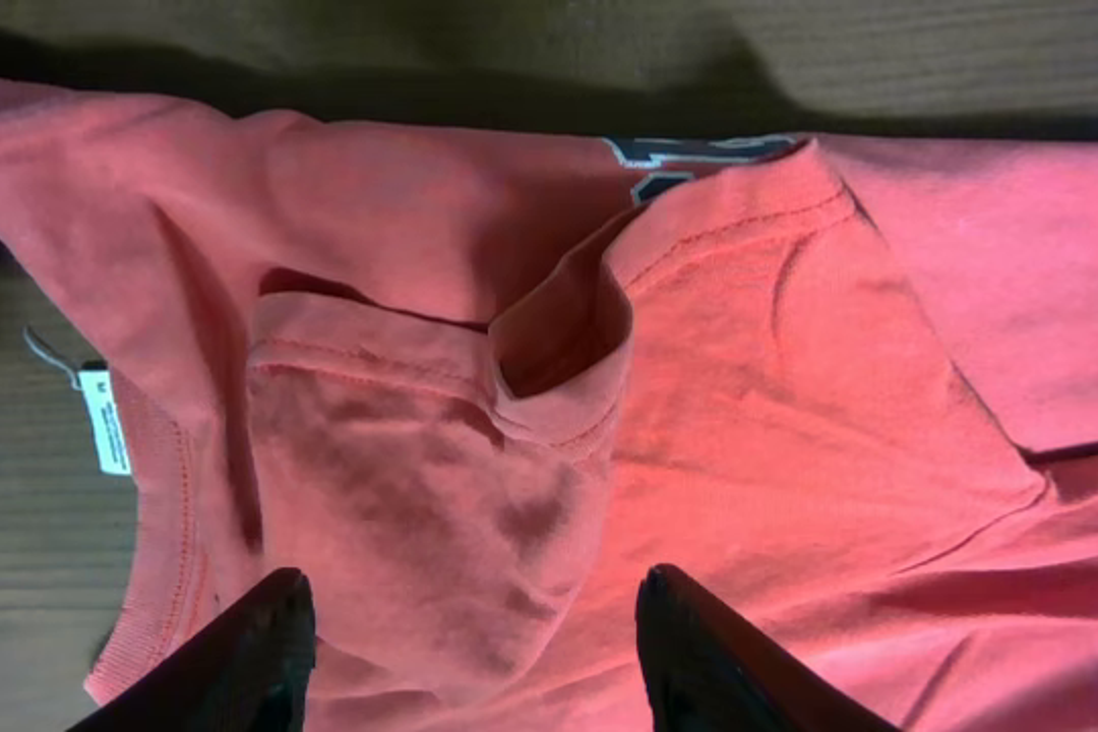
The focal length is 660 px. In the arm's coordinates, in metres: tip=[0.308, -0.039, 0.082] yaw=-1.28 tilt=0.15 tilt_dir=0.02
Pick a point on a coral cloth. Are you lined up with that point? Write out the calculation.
Coral cloth: pixel (497, 387)
Going straight down, the gripper lands at: (462, 412)
Error right in the picture ≈ 0.009 m
Error up in the picture ≈ 0.008 m
Picture right, in the arm's axes = (cos(yaw), sin(yaw)) = (cos(-1.28), sin(-1.28)) = (0.287, -0.958)
Picture up, in the arm's axes = (-sin(yaw), cos(yaw)) = (0.958, 0.287)
Move = error right × picture right + error up × picture up = 0.009 × (0.287, -0.958) + 0.008 × (0.958, 0.287) = (0.010, -0.006) m
Target = tip + move = (0.308, -0.039) + (0.010, -0.006) = (0.318, -0.045) m
Length of the move = √(0.010² + (-0.006)²) = 0.012 m
Lined up (within 0.02 m)? 0.012 < 0.02, so yes
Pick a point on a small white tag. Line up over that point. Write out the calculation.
Small white tag: pixel (94, 379)
Going straight down, the gripper lands at: (462, 412)
Error right in the picture ≈ -0.100 m
Error up in the picture ≈ 0.003 m
Picture right, in the arm's axes = (cos(yaw), sin(yaw)) = (cos(-1.28), sin(-1.28)) = (0.287, -0.958)
Picture up, in the arm's axes = (-sin(yaw), cos(yaw)) = (0.958, 0.287)
Move = error right × picture right + error up × picture up = -0.100 × (0.287, -0.958) + 0.003 × (0.958, 0.287) = (-0.026, 0.097) m
Target = tip + move = (0.308, -0.039) + (-0.026, 0.097) = (0.282, 0.058) m
Length of the move = √((-0.026)² + 0.097²) = 0.100 m
Lined up already (within 0.02 m)? 0.100 ≥ 0.02, so no
